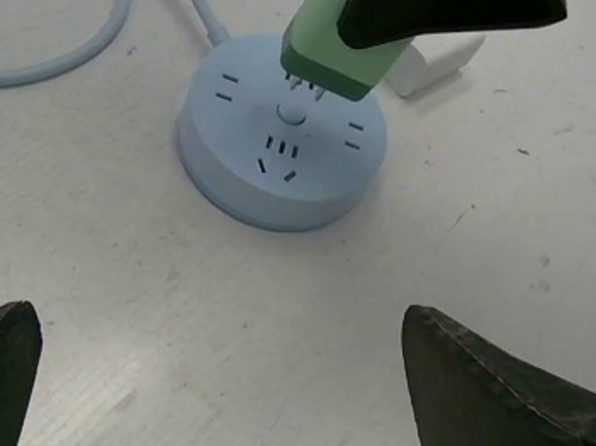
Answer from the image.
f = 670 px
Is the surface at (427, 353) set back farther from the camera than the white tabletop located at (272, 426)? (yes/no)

no

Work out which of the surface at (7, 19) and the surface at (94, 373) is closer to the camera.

the surface at (94, 373)

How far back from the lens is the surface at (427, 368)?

13.1 centimeters

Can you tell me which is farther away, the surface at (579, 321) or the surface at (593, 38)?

the surface at (593, 38)

